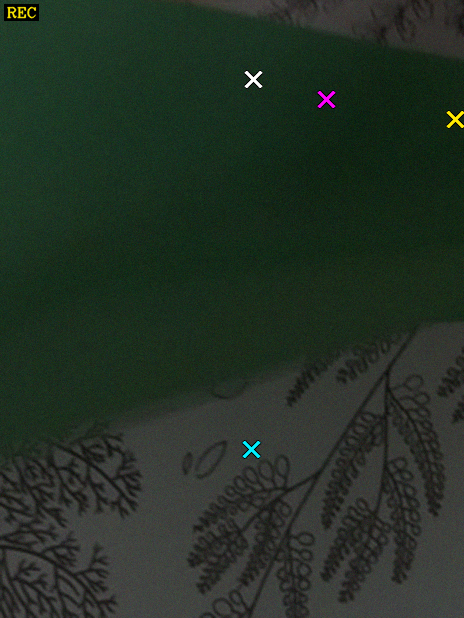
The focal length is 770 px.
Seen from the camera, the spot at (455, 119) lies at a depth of 10.6 cm.
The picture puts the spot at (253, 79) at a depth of 11.6 cm.
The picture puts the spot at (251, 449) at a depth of 10.8 cm.
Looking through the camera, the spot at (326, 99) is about 11.2 cm away.
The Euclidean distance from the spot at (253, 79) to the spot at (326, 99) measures 1.2 cm.
